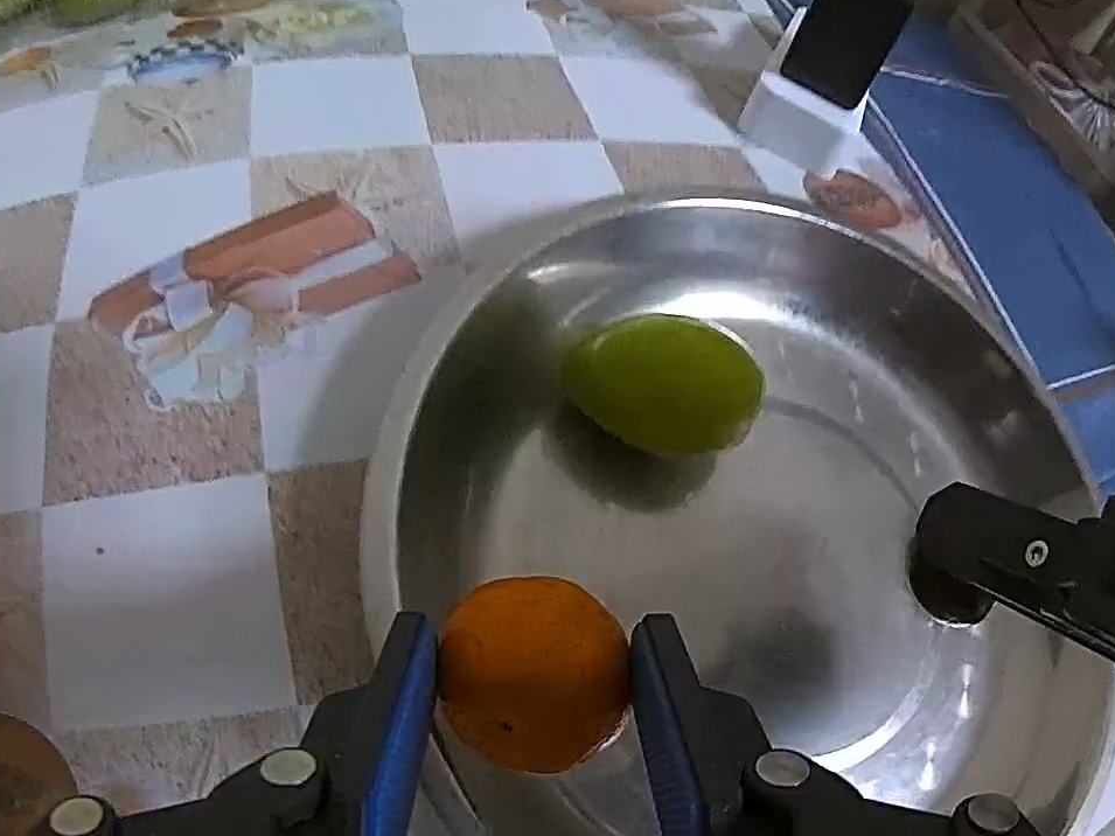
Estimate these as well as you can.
the green mango @ (x=664, y=383) real-world length - 2.1 in
the green mango @ (x=664, y=383) aperture needed - 1.4 in
farther of the green mango @ (x=664, y=383) and the orange @ (x=535, y=656) - The green mango
